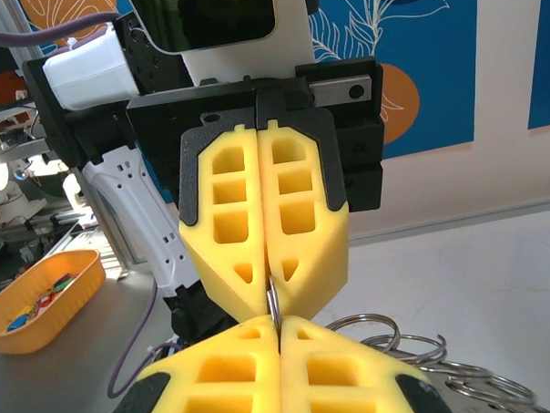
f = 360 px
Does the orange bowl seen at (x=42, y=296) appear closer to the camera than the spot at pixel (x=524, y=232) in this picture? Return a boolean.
false
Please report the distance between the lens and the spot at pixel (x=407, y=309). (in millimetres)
543 millimetres
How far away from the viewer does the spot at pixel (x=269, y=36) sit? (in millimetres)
135 millimetres
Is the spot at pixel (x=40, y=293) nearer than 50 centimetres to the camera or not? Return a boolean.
false
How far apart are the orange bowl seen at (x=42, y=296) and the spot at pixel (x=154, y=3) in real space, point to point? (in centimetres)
84 centimetres
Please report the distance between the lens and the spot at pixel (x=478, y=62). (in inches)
26 inches
